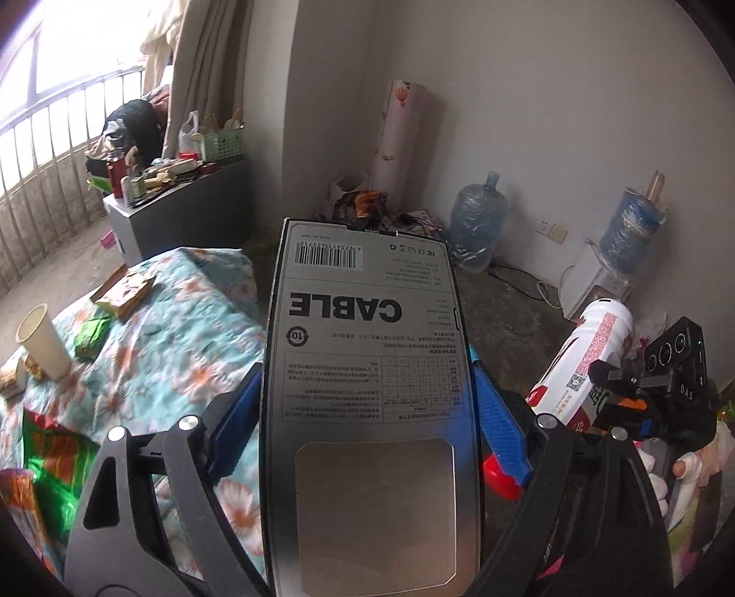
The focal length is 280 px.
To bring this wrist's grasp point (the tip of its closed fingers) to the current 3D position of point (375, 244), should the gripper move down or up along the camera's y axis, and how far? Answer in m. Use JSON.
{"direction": "up", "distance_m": 0.056}

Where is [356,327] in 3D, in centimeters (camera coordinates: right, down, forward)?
(-0.5, 1.3, 10.3)

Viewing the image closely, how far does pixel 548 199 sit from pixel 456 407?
1.495 meters

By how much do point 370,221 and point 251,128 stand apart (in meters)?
0.707

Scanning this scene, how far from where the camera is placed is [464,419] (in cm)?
9.2

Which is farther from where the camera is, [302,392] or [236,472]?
[236,472]

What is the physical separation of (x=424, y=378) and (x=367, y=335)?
26mm

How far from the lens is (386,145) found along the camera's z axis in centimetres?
121.5

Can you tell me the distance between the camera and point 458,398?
0.096 meters

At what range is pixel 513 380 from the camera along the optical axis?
0.902m

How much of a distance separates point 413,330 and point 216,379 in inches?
9.71

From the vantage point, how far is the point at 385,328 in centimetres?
10.5

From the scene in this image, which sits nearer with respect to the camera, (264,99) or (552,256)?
(264,99)

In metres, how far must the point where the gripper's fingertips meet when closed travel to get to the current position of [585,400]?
0.164

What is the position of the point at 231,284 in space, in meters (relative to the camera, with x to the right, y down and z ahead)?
(-0.273, -0.017, 0.510)

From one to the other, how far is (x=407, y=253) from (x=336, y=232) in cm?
3.3

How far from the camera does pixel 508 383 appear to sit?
0.892 metres

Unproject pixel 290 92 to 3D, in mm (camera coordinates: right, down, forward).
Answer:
(-320, -804, 897)

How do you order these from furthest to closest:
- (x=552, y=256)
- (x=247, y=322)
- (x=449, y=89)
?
(x=552, y=256)
(x=449, y=89)
(x=247, y=322)

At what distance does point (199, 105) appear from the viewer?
0.871m

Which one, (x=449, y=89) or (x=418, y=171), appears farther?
(x=418, y=171)

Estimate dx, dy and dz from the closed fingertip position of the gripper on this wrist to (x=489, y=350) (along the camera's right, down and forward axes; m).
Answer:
(0.456, 0.186, 0.862)

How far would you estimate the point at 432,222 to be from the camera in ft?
4.678

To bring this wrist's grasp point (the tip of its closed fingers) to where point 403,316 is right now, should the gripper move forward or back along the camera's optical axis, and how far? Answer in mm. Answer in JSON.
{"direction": "back", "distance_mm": 22}

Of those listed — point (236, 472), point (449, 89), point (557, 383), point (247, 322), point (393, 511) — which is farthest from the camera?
point (449, 89)

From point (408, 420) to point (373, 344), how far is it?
3.0 cm

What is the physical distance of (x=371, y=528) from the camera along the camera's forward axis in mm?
65
